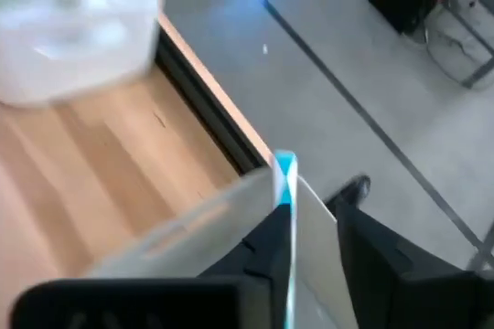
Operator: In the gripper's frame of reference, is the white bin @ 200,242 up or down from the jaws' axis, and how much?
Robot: 75 millimetres down
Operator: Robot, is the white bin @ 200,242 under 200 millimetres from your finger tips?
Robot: Yes
